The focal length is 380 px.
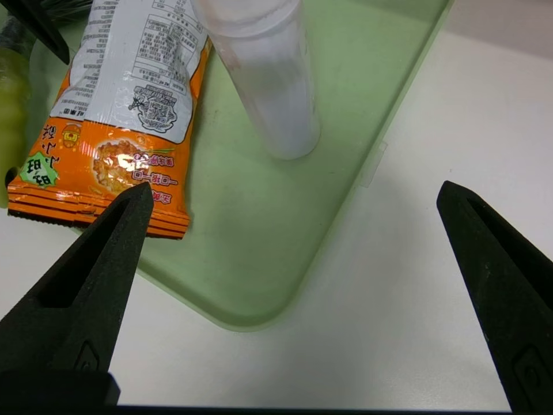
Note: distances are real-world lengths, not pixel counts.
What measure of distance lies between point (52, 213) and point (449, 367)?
235 millimetres

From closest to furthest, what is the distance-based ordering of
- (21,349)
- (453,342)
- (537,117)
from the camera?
(21,349), (453,342), (537,117)

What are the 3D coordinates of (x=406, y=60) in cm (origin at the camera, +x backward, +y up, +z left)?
(-23.7, 9.2, -8.1)

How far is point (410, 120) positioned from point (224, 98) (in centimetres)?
12.1

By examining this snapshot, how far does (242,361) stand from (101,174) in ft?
0.434

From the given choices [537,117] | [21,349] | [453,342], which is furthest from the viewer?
[537,117]

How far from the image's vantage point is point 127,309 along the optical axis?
0.748 feet

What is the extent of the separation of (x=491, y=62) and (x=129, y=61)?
0.215 m

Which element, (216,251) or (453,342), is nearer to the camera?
(453,342)

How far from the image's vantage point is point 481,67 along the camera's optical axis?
0.231 meters

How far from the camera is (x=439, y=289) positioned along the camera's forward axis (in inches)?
7.92

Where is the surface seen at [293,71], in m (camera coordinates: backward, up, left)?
(-0.150, 0.054, -0.007)

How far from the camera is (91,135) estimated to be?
0.204m

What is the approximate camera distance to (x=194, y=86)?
237 millimetres

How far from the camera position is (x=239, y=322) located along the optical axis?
213 mm

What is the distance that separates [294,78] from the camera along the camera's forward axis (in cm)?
15.5

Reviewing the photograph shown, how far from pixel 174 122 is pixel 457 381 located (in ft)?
0.672

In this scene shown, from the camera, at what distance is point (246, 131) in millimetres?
244

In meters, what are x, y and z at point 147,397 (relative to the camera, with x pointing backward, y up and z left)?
(-0.212, -0.110, 0.075)

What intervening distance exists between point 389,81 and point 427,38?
0.037 metres

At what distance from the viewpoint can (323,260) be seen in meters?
0.216

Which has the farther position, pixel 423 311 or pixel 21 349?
pixel 423 311

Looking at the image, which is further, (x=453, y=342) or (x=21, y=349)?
(x=453, y=342)
